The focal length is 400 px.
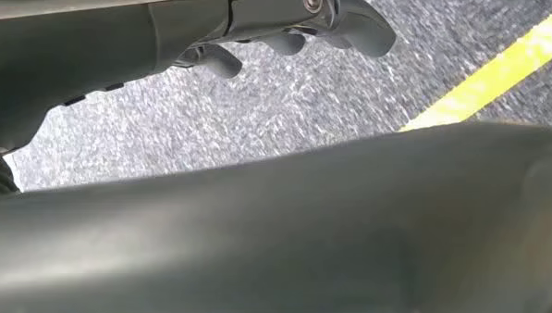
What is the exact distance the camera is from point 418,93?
39.4 centimetres

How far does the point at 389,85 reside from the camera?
1.340 ft

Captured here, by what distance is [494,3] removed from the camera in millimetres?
343

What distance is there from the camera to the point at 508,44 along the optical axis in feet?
1.132

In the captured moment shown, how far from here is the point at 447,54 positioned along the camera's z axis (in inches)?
14.64

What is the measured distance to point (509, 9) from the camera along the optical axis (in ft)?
1.109

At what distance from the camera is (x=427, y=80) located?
0.387m

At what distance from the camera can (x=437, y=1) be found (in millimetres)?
369
